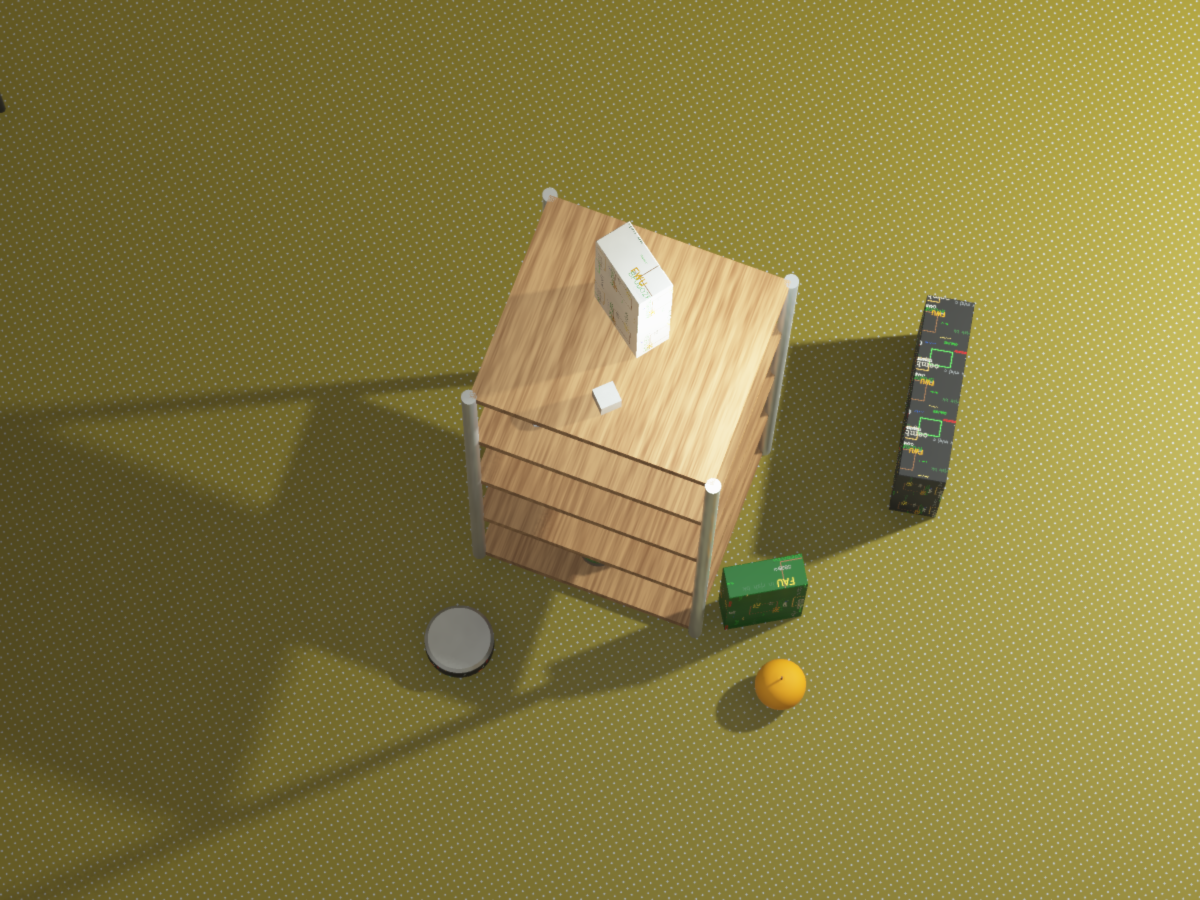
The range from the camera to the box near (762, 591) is 5.26 metres.
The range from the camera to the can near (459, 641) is 5.37 metres.
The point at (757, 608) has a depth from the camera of 5.34 metres.
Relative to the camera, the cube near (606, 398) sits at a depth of 4.77 metres.
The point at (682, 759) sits 5.37 metres from the camera.
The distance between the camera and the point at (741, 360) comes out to 4.81 metres.
